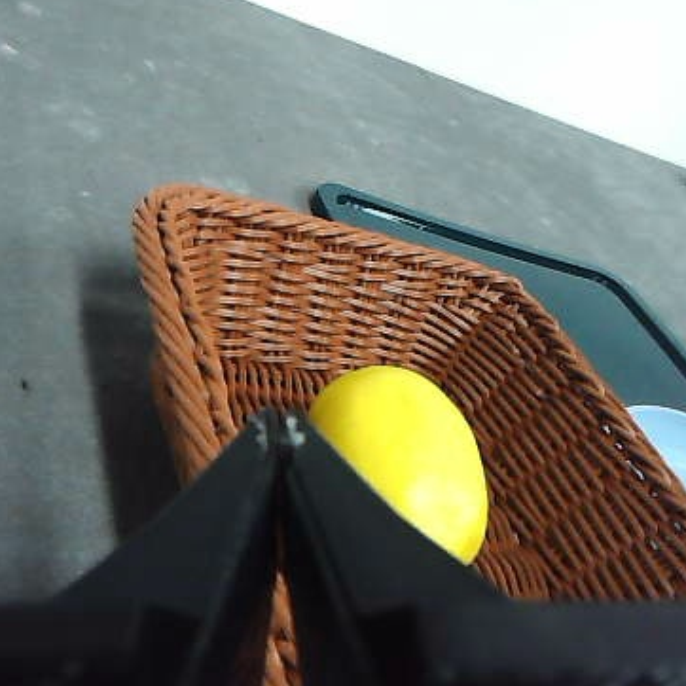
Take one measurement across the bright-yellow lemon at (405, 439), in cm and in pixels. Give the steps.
Physical span ≈ 6.3 cm
Endpoints: (344, 375), (488, 524)
Apparent span = √((488 - 344)² + (524 - 375)²) = 207 px
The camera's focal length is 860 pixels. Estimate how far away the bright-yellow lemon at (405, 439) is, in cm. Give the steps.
Distance = focal length × physical span / apparent span = 860 × 6.3 / 207 = 26.2 cm
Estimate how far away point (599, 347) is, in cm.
53.4
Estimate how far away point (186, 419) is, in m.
0.223
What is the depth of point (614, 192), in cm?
85.0
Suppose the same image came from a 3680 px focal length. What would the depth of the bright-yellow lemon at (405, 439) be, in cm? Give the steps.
Distance = focal length × physical span / apparent span = 3680 × 6.3 / 207 = 112.0 cm
